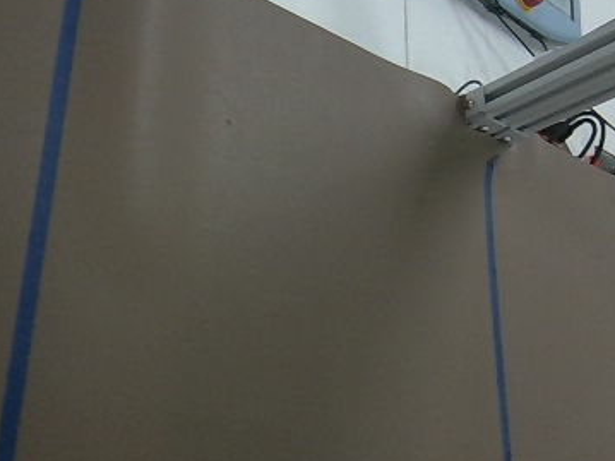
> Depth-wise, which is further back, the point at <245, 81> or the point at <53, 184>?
the point at <245, 81>
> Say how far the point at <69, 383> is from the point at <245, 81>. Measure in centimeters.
25.1 centimeters
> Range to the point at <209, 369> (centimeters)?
48.9 centimeters
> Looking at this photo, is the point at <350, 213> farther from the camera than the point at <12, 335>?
yes
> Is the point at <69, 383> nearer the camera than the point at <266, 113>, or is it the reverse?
the point at <69, 383>
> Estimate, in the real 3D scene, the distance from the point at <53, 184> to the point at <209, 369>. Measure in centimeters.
14.5 centimeters
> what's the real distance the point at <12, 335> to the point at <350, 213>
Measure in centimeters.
27.2 centimeters
